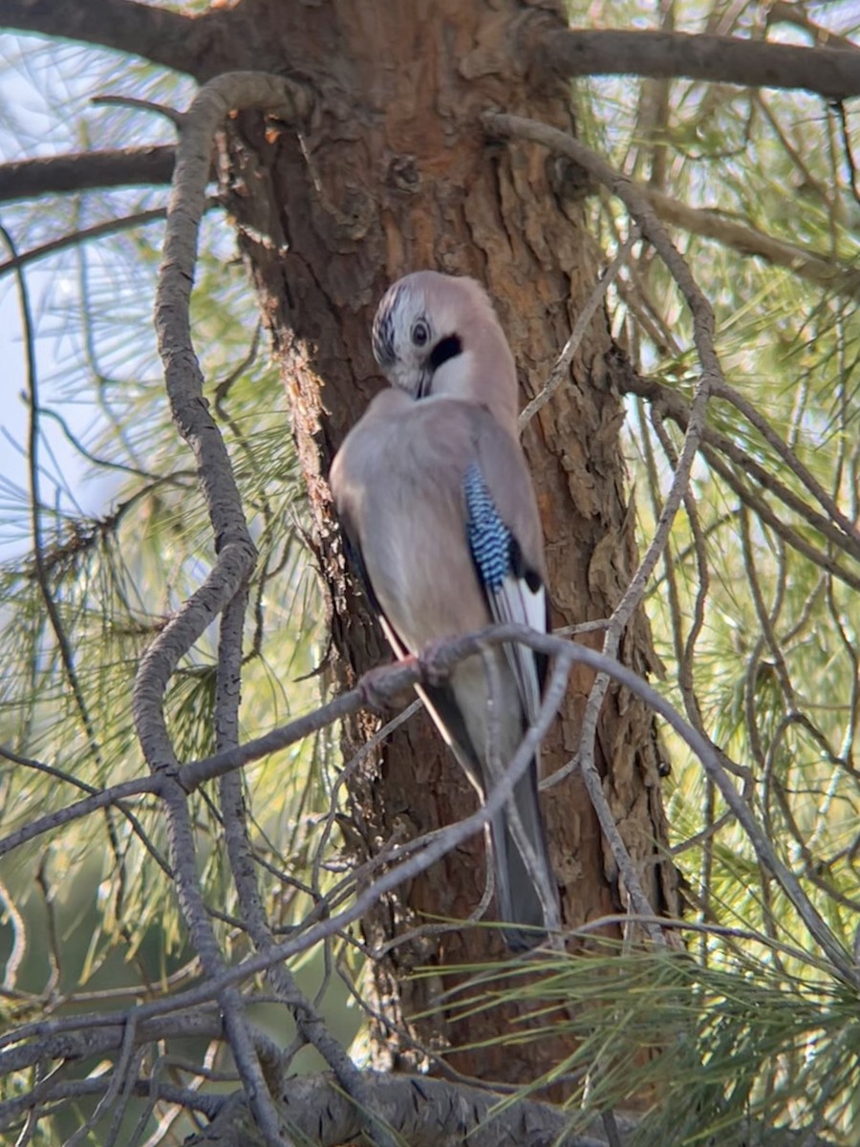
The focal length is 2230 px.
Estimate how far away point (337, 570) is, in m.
1.056
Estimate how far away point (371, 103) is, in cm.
104.8
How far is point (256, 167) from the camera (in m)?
1.063
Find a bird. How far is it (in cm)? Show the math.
Pixel: (458, 551)
Edges: (412, 275), (522, 950)
Size in the image = √((522 - 412)² + (950 - 275)²) = 684 px
Actual size ≈ 30.0 cm
Depth = focal length × actual size / size in the image = 2230 × 30.0 / 684 = 97.8 cm
